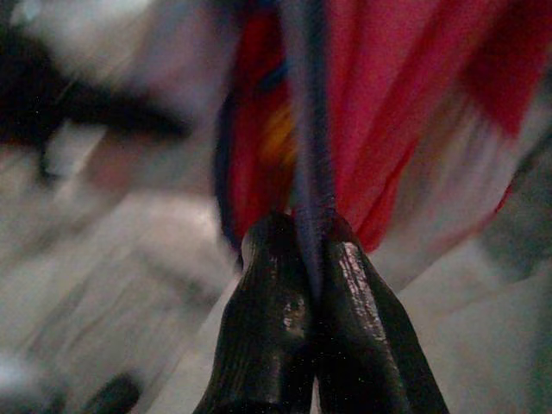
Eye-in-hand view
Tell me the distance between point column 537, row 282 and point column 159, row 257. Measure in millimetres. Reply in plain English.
approx 914 millimetres

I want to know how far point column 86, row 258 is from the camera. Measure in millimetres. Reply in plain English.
I'd say 790 millimetres.

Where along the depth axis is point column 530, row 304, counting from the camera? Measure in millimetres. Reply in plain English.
Estimated at 827 millimetres.

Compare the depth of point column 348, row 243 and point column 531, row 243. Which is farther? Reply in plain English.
Point column 531, row 243, I'd say.

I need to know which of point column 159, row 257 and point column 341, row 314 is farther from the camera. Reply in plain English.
Point column 159, row 257, by depth.

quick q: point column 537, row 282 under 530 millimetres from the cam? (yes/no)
No.

